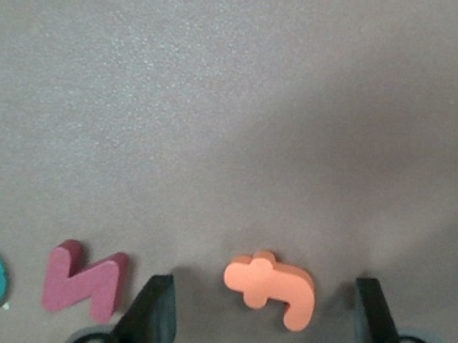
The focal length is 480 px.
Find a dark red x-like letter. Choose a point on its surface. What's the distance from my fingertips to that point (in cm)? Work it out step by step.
Where the fingertips would meet: pixel (268, 300), depth ≈ 16.4 cm
Dark red x-like letter: pixel (84, 276), depth ≈ 15.5 cm
Forward = object depth − fingertip depth = 15.5 − 16.4 = -0.9 cm
Right of the fingertips ≈ -6.0 cm
Down from the fingertips ≈ -1.0 cm
Total distance = √(forward² + right² + down²) = √((-0.9)² + (-6.0)² + (-1.0)²) = 6.1 cm
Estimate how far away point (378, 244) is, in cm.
15.8
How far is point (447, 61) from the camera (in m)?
0.153
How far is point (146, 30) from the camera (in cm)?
15.8
